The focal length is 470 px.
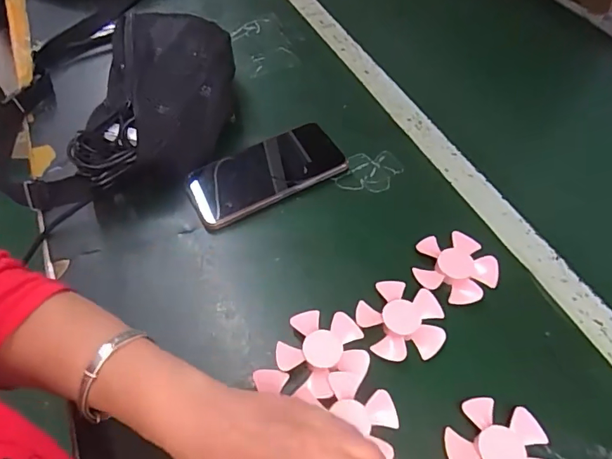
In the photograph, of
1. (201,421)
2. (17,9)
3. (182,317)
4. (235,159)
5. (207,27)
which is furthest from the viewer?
(17,9)

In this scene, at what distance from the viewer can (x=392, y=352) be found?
0.380m

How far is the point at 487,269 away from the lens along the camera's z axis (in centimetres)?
42.0

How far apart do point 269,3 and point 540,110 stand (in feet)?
2.099

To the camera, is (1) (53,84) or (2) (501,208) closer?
(2) (501,208)

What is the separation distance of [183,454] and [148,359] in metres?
0.065

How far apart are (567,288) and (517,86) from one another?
715 mm

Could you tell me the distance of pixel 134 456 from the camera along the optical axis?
0.322 m

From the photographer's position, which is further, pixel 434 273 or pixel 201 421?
pixel 434 273

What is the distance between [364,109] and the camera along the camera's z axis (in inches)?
21.93

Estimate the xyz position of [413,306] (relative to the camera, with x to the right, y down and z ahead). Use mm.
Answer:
(91, 66, 399)

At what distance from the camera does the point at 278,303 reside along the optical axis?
0.408 metres

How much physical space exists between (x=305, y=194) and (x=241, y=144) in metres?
0.090

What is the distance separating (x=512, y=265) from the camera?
0.429 m

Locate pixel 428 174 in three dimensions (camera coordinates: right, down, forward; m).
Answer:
(0.130, -0.059, 0.499)

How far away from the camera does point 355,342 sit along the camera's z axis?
0.383 metres

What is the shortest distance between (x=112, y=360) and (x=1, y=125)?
1.557 meters

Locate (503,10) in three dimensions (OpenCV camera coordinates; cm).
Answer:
(37.5, -41.5, 89.4)

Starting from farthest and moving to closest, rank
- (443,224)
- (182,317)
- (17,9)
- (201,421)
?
(17,9) → (443,224) → (182,317) → (201,421)

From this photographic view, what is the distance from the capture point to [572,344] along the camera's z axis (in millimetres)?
389

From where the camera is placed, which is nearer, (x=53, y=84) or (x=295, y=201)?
(x=295, y=201)

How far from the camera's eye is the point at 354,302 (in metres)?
0.402

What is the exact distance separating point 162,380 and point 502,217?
350 millimetres
